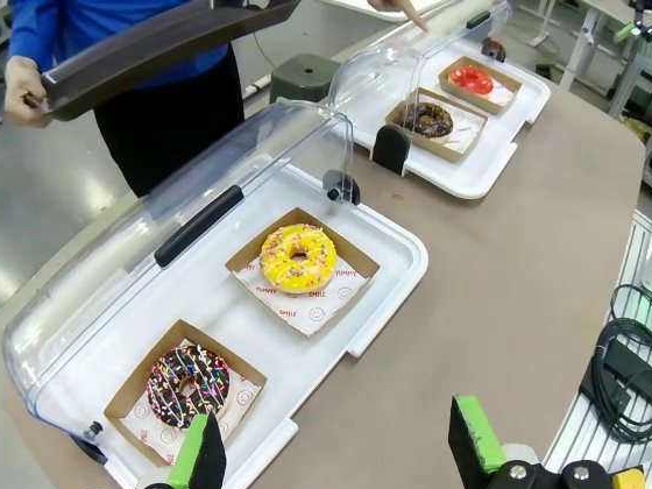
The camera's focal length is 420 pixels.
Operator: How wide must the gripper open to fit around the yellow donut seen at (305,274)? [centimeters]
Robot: approximately 9.0 centimeters
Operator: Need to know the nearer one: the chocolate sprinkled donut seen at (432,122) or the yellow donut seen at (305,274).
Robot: the yellow donut
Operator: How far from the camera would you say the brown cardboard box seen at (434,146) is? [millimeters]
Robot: approximately 628 millimeters
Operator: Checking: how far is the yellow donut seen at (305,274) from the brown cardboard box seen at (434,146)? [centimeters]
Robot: approximately 31.9 centimeters
